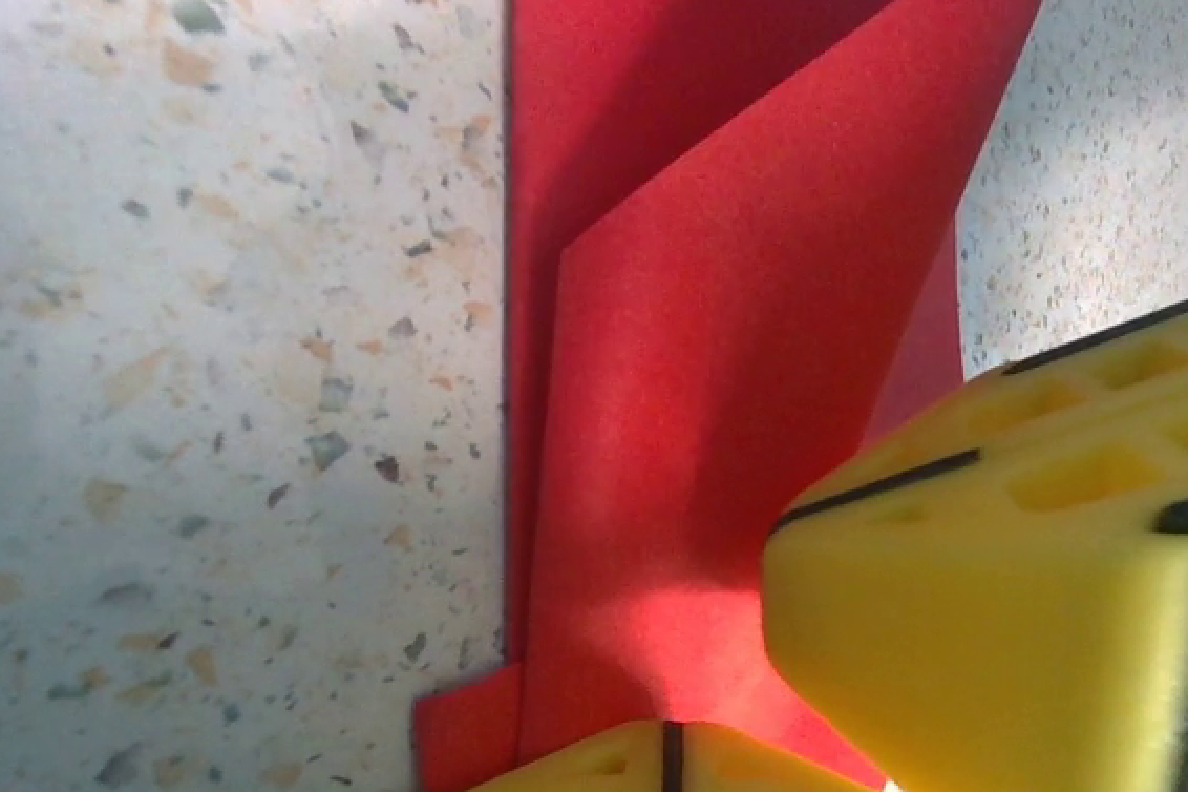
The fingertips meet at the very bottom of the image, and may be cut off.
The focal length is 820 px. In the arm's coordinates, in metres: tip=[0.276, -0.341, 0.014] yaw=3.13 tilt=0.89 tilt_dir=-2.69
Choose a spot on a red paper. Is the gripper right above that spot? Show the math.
Red paper: at (727, 341)
Spot straight below the gripper: (674, 765)
Offset right in the picture ≈ 0.008 m
Offset up in the picture ≈ 0.047 m
Picture right, in the arm's axes = (cos(yaw), sin(yaw)) = (cos(3.13), sin(3.13)) = (-1.000, 0.012)
Picture up, in the arm's axes = (-sin(yaw), cos(yaw)) = (-0.012, -1.000)
Move = offset right × picture right + offset up × picture up = 0.008 × (-1.000, 0.012) + 0.047 × (-0.012, -1.000) = (-0.009, -0.047) m
New position = tip + move = (0.276, -0.341) + (-0.009, -0.047) = (0.267, -0.388) m
Length of the move = √((-0.009)² + (-0.047)²) = 0.048 m
Lined up (within 0.02 m)? 0.048 ≥ 0.02, so no
